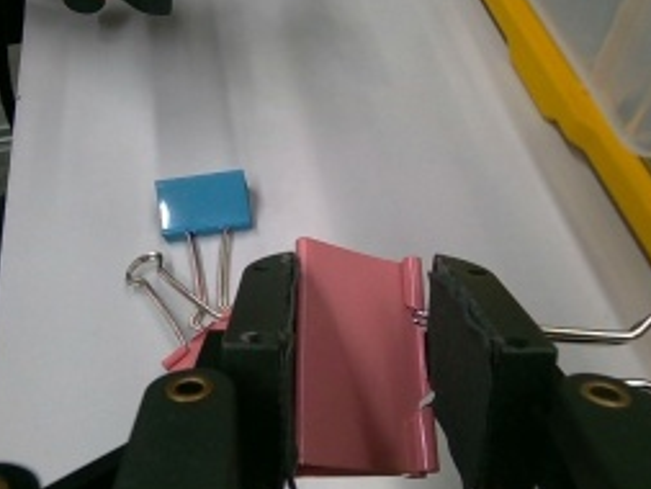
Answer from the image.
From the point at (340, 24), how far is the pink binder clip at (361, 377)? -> 30.2cm
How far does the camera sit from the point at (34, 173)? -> 29.0cm
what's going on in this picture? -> a gripper with dark jaws is holding a pink binder clip above a white surface, with a blue clip and another pink clip nearby and a yellow-edged container off to the right.
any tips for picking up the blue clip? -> grip it gently across its body and keep clear of the thin wire handles so they don't snag.
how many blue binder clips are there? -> just one
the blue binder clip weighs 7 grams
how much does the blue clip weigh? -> 7 grams
